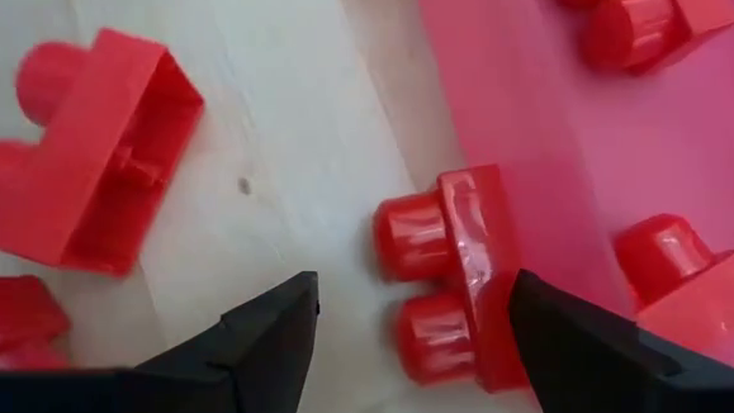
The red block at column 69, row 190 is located 9.2 cm from the end effector's fingertips.
